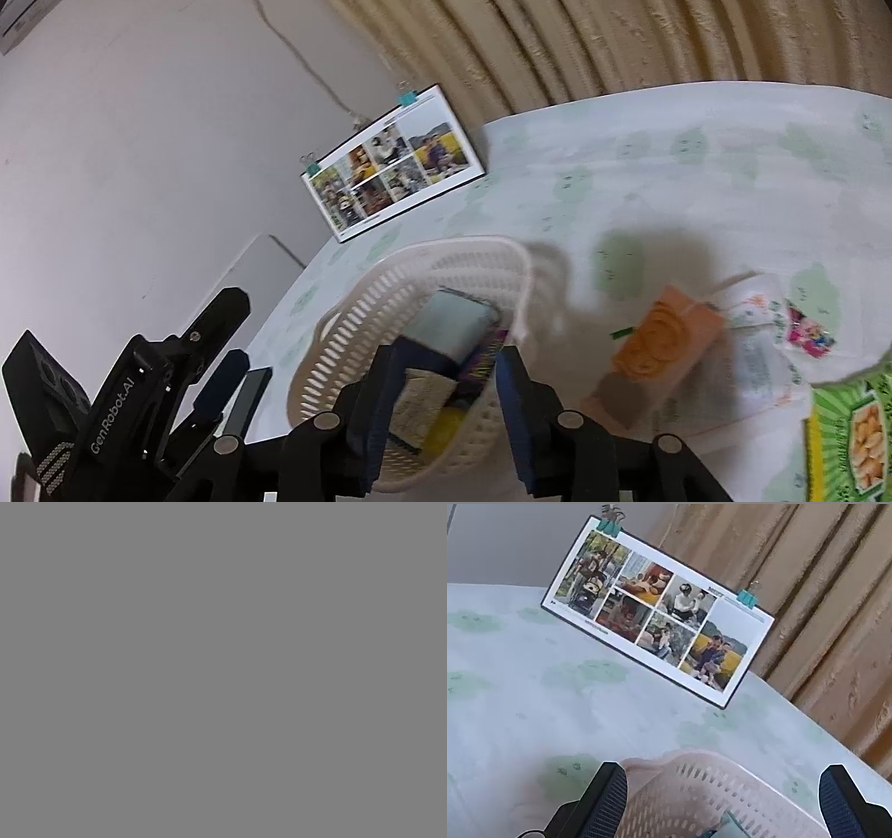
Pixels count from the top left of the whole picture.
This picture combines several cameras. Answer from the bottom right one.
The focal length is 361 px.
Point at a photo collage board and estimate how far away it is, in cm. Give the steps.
Position in the image: (656, 611)
Endpoints: (631, 658), (683, 564)
Size in the image = sqrt((683 - 631)^2 + (658 - 564)^2) = 107 px
Real size ≈ 14.0 cm
Depth = focal length * real size / size in the image = 361 * 14.0 / 107 = 47.2 cm
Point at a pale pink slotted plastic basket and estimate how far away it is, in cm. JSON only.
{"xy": [661, 793], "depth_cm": 22.1}
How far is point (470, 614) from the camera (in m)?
0.33
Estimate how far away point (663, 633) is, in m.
0.47
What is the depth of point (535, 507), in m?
0.78
